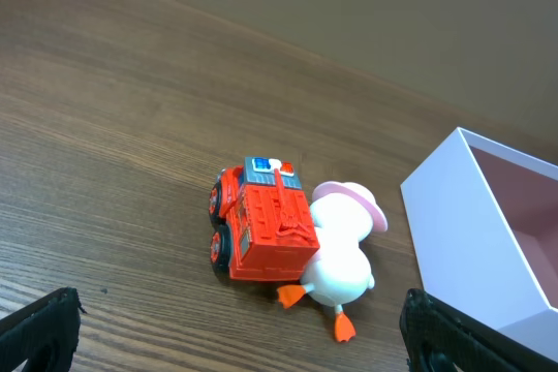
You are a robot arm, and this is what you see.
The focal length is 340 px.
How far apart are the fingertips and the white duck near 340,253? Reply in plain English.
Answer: Approximately 0.157 metres.
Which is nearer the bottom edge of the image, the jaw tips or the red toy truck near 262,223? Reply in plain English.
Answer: The jaw tips are nearer the bottom of the image than the red toy truck near 262,223.
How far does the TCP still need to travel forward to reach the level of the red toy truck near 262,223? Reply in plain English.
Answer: 0.103 metres ahead.
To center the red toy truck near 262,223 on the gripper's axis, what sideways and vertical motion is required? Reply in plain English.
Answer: Move the gripper 0.013 metres to the right and 0.038 metres down.
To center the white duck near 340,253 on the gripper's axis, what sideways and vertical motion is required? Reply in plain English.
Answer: In the gripper frame, pointing the fingers straight at the white duck near 340,253 calls for a shift of 0.069 metres to the right and 0.074 metres down.
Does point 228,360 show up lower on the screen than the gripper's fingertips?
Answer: Yes.
